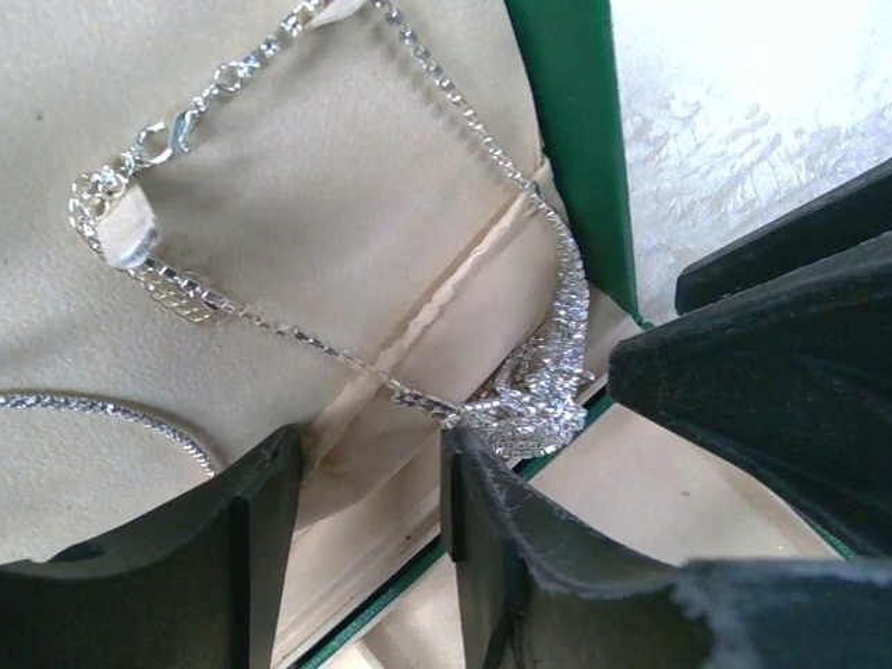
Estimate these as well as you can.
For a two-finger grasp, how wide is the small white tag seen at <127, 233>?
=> Roughly 1.1 centimetres
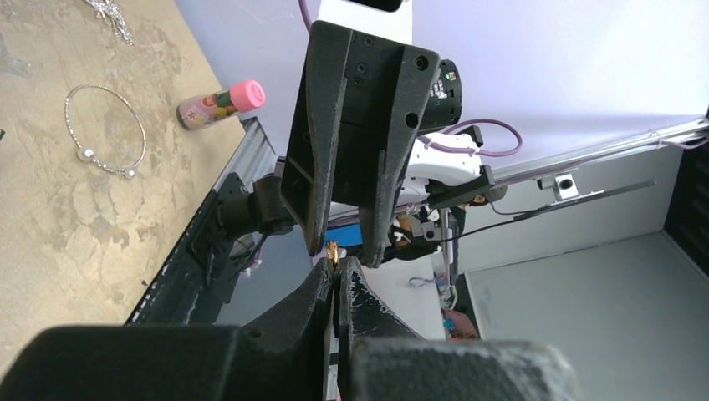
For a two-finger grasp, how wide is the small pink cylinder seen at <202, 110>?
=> Roughly 3.9 centimetres
